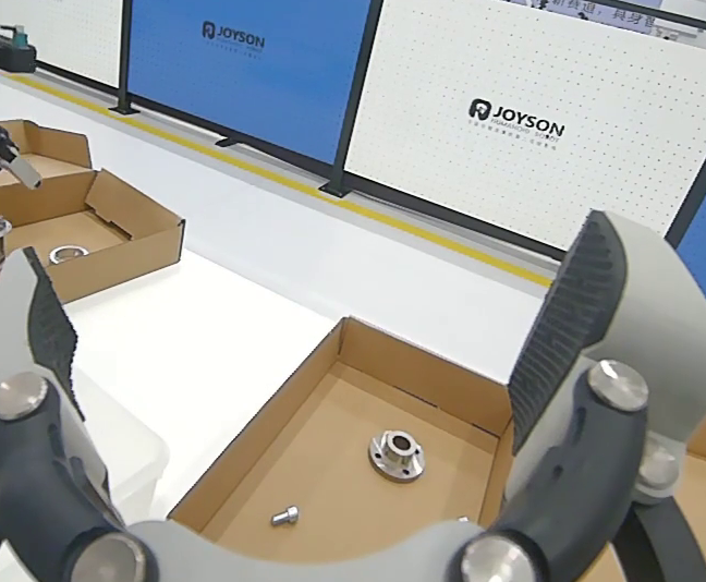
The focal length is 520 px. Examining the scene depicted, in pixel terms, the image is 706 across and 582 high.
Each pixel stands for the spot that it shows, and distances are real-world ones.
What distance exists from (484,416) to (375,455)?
0.123 meters

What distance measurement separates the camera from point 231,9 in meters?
1.561

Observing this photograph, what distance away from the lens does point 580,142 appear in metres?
1.367

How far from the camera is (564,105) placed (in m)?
1.334

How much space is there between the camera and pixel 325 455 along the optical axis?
1.707ft

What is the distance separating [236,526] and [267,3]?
1.518m

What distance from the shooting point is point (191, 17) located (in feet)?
5.337

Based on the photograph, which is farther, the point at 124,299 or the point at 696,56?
the point at 696,56

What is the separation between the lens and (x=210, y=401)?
21.62 inches

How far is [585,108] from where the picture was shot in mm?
1319

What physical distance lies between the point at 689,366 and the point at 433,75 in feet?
4.878

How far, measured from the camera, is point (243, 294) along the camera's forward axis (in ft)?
2.315

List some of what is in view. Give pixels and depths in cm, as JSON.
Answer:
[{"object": "bolt", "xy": [288, 516], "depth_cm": 45.2}]

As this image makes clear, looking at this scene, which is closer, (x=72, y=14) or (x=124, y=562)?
(x=124, y=562)

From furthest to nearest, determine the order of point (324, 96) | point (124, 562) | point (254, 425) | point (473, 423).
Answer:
point (324, 96)
point (473, 423)
point (254, 425)
point (124, 562)

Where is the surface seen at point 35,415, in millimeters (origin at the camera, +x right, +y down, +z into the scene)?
(-47, 18, 80)

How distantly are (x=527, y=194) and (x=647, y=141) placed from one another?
13.15 inches

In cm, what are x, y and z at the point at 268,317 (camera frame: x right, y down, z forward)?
(-10.9, 3.4, 67.9)
